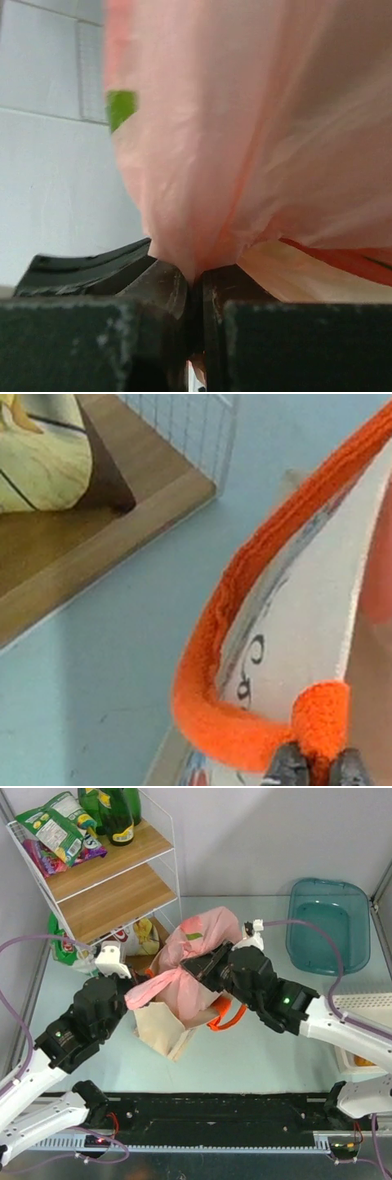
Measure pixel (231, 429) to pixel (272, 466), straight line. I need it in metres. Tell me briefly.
0.079 m or so.
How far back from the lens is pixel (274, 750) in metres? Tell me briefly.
Somewhere near 0.140 m.
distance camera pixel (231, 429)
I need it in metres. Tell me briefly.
About 0.448 m from the camera.
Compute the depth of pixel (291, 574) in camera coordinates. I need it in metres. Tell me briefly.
Close to 0.171 m.
